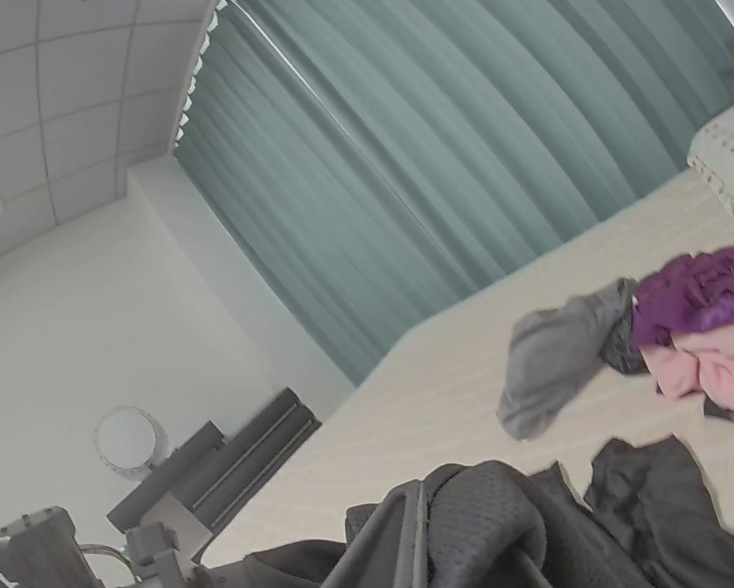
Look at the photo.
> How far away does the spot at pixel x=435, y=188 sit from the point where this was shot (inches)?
Depth: 69.6 in.
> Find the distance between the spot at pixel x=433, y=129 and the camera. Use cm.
About 161.7 cm.
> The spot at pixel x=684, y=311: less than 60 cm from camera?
yes
